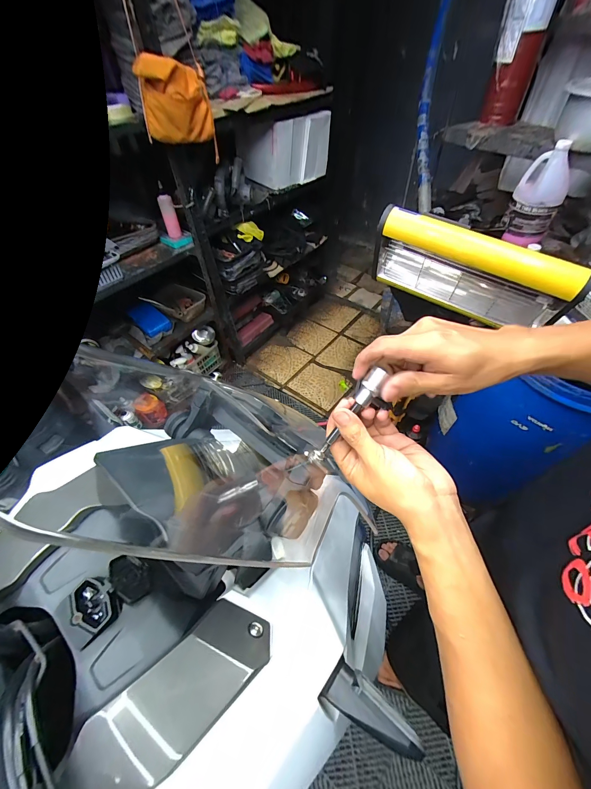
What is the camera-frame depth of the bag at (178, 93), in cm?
94.8
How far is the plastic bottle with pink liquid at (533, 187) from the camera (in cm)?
105.6
